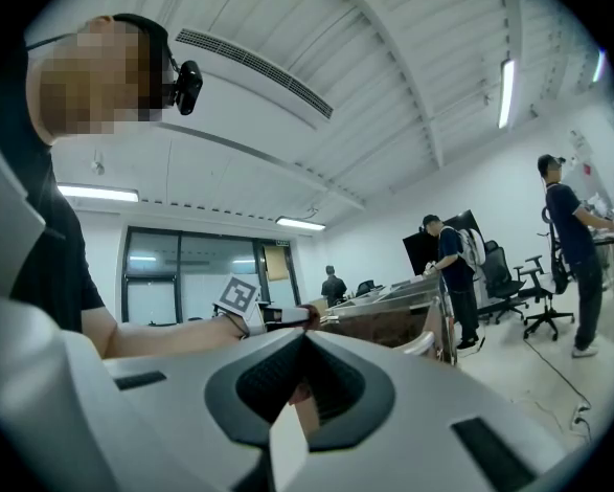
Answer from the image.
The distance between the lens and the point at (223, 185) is 2.23 meters.
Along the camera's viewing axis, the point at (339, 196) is 2.84 meters out.
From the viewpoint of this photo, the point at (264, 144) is 1.49 meters away.
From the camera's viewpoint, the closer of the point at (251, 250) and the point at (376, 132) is the point at (376, 132).
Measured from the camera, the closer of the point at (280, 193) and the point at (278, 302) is the point at (280, 193).
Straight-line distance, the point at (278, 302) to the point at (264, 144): 3.18 meters.
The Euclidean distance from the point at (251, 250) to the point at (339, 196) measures 2.34 meters.
